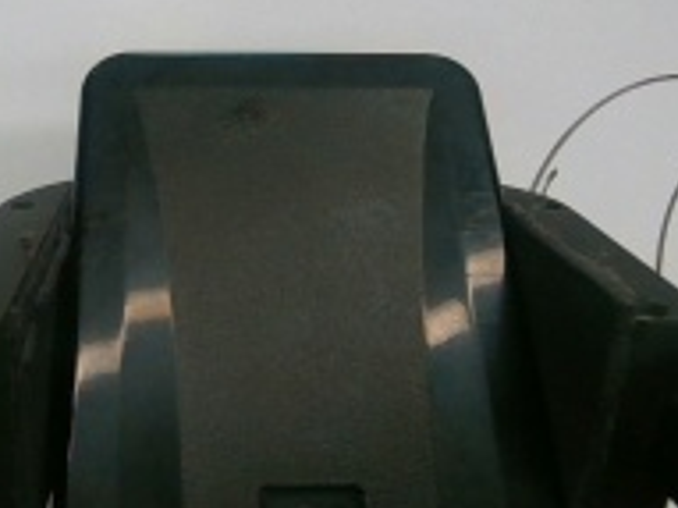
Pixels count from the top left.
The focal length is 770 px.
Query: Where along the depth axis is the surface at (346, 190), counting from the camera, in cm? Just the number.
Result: 8.8
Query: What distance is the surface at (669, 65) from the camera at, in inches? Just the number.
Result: 8.3
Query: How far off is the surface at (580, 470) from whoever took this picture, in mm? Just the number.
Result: 77
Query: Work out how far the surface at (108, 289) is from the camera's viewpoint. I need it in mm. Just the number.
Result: 77
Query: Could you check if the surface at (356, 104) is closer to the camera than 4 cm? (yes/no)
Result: No.
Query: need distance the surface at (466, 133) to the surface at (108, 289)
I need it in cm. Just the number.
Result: 4.6
